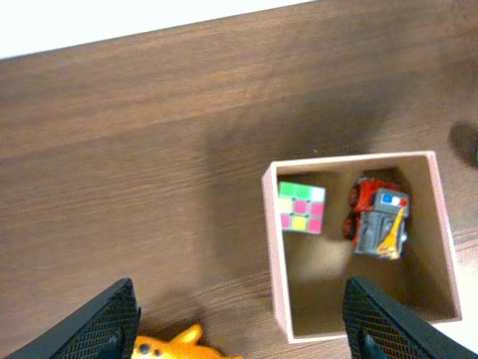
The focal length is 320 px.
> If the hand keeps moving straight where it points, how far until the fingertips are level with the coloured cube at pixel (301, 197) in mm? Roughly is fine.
271 mm
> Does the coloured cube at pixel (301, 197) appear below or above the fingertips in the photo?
above
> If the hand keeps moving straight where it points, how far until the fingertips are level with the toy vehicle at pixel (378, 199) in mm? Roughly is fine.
265 mm
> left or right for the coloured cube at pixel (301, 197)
right
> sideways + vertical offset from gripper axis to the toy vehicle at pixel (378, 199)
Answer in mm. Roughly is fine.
right by 160 mm; down by 118 mm
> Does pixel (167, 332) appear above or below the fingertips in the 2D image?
below
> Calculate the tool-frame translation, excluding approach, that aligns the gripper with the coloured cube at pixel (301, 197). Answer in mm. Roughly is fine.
right by 68 mm; down by 119 mm
